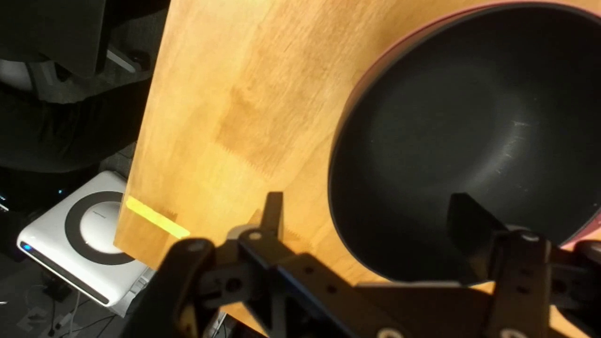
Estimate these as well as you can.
From where this photo was taken, how far away is the black bowl at pixel (436, 122)?
A) 128 millimeters
B) 971 millimeters
C) 494 millimeters
D) 251 millimeters
D
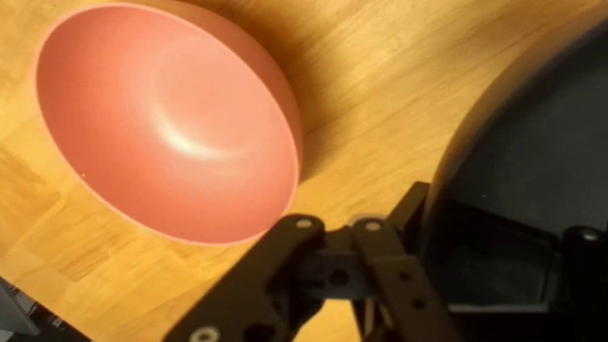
From where this photo was taken, how far away is pixel (355, 73)?
A) 295 millimeters
B) 567 millimeters
C) 1091 millimeters
A
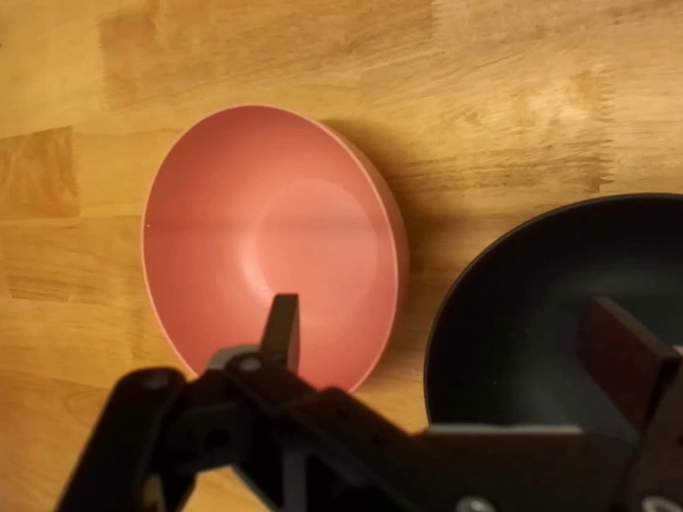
From where this photo was taken, how far away is pixel (171, 283)?
A) 338 millimeters
B) 479 millimeters
A
